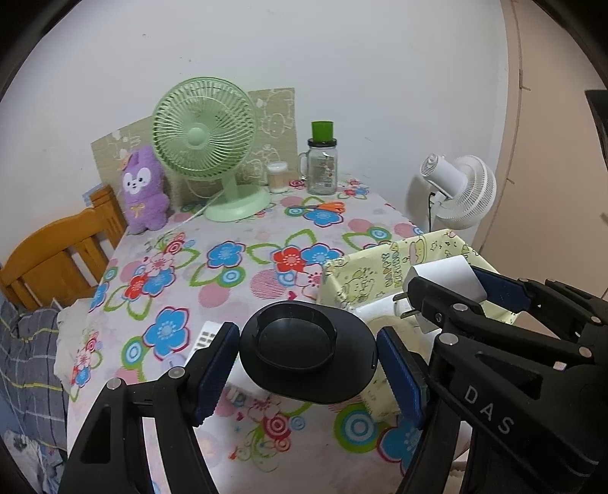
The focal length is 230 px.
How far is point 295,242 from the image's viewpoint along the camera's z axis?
43.1 centimetres

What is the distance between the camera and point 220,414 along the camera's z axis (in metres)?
0.206

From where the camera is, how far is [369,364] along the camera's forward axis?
0.344 ft

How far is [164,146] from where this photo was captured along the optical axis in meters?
0.345

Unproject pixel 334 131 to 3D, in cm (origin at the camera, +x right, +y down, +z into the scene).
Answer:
(8.4, -39.6, 60.9)

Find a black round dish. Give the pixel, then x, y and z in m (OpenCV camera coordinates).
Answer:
(308, 357), at (0.001, 0.044, 0.106)

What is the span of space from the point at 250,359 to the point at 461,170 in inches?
34.40

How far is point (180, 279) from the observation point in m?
0.368

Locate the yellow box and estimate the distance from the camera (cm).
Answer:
[365, 274], 26.0 cm

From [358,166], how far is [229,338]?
2.410 ft

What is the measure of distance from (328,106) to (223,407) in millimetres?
717

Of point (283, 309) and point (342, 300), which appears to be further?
point (342, 300)

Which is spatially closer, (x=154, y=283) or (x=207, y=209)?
(x=154, y=283)

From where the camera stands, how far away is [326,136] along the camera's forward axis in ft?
1.594

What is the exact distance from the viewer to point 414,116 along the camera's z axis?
24.66 inches

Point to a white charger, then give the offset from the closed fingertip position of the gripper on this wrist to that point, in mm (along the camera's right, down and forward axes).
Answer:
(445,277), offset (86, -27, -4)

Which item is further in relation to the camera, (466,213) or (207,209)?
(466,213)

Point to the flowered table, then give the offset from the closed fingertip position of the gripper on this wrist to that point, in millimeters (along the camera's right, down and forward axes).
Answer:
[236,281], offset (-112, -9, 229)

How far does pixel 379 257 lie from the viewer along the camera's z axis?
0.253 m

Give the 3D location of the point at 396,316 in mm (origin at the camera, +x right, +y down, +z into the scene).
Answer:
(114, 65, 280)

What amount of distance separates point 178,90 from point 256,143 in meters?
0.307
